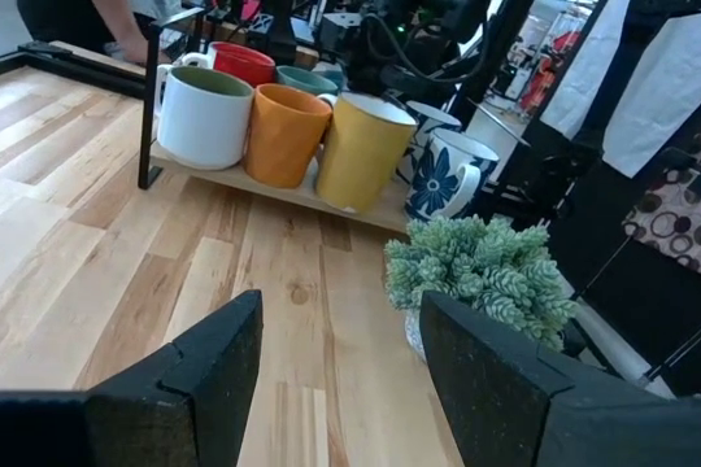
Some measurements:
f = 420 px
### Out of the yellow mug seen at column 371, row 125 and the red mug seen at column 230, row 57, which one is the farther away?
The red mug lies farther out.

